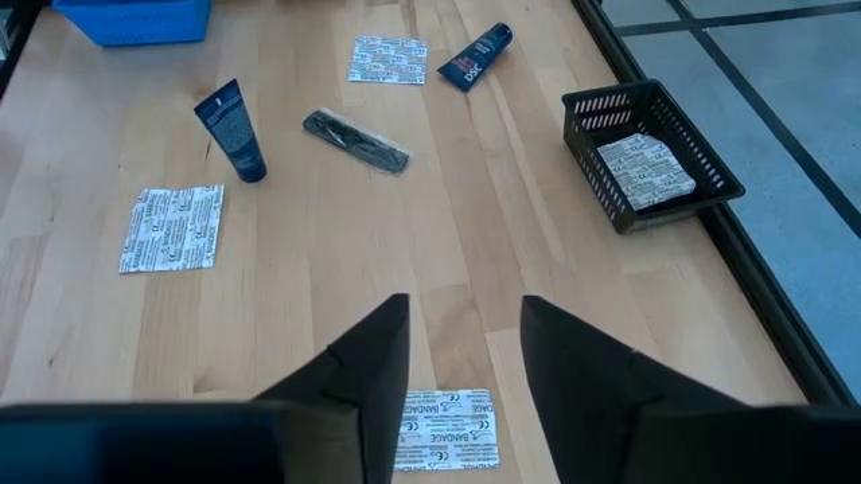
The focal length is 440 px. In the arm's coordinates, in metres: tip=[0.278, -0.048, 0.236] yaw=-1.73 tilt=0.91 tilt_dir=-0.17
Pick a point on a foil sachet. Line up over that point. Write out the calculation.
Foil sachet: at (448, 429)
Where the gripper would land: (438, 442)
Offset right in the image ≈ 0.008 m
Offset up in the image ≈ 0.009 m
Image right, in the arm's axes = (cos(yaw), sin(yaw)) = (cos(-1.73), sin(-1.73)) = (-0.159, -0.987)
Image up, in the arm's axes = (-sin(yaw), cos(yaw)) = (0.987, -0.159)
Move = offset right × image right + offset up × image up = 0.008 × (-0.159, -0.987) + 0.009 × (0.987, -0.159) = (0.008, -0.009) m
Goal = tip + move = (0.278, -0.048) + (0.008, -0.009) = (0.286, -0.057) m
Length of the move = √(0.008² + (-0.009)²) = 0.012 m
Lined up to begin with (within 0.02 m)? 0.012 < 0.02, so yes
